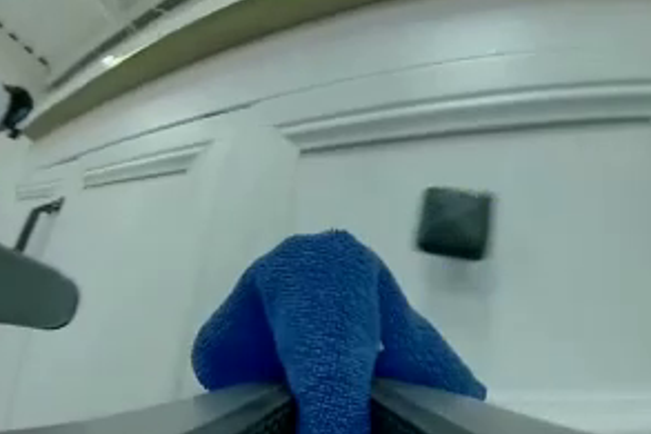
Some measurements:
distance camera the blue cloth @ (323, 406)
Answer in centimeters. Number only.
8.4
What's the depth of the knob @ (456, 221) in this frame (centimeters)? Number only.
13.1
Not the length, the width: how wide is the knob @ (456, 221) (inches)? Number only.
1.2
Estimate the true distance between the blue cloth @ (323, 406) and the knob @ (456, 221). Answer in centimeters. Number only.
8.5
